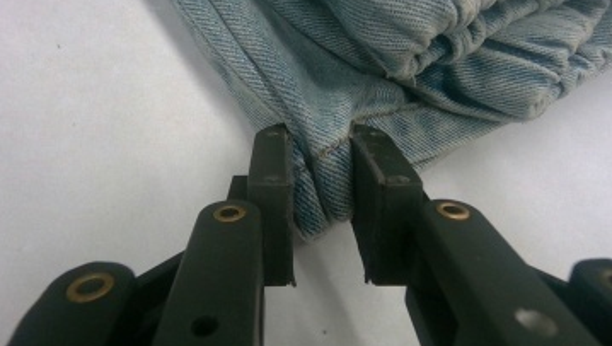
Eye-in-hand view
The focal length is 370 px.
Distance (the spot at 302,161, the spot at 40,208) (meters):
0.072
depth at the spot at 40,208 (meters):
0.096
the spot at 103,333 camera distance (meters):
0.049
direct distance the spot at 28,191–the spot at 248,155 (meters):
0.060
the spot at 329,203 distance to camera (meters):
0.084
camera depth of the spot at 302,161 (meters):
0.085
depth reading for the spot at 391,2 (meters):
0.079
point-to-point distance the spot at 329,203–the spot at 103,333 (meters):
0.050
